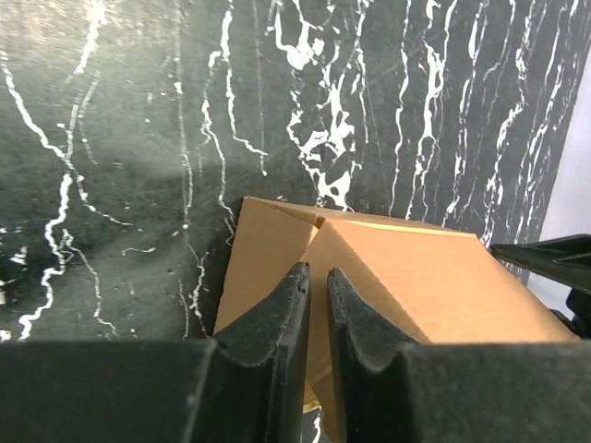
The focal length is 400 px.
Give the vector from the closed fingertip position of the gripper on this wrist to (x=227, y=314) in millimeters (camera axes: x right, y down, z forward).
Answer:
(-42, 27, 51)

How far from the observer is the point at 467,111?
1.079ft

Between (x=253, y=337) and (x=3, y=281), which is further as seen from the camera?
(x=3, y=281)

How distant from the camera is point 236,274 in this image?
197mm

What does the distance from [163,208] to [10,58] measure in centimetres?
7.1

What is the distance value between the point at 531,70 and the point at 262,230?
0.373 metres

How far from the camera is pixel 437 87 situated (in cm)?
28.7

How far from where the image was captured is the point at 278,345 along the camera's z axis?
0.076 m

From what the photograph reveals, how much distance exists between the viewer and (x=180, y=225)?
0.181m

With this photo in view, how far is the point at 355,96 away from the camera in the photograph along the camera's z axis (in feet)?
0.761

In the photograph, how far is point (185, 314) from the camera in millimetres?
195

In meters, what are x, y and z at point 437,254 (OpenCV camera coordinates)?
(0.069, 0.016, 0.190)

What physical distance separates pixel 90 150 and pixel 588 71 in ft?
2.149

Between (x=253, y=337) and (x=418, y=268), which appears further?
(x=418, y=268)

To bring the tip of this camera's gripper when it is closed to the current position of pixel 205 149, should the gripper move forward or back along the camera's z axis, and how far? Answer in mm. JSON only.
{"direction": "forward", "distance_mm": 29}

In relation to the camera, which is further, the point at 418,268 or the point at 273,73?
the point at 273,73

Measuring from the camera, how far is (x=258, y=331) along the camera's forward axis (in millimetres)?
84

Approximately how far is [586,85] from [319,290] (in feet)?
1.997

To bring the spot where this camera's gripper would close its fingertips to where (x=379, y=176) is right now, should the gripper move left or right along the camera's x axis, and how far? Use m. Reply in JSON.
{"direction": "right", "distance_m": 0.049}

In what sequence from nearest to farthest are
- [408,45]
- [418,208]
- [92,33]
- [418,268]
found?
1. [92,33]
2. [418,268]
3. [408,45]
4. [418,208]

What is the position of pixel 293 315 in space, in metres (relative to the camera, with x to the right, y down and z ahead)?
(0.000, 0.023, 0.097)

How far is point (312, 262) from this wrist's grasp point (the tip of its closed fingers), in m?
0.010

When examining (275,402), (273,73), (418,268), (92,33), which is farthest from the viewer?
(273,73)

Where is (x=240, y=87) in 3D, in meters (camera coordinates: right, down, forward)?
(-0.024, -0.060, 0.181)

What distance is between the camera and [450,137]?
12.65 inches

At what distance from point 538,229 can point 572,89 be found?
206 mm
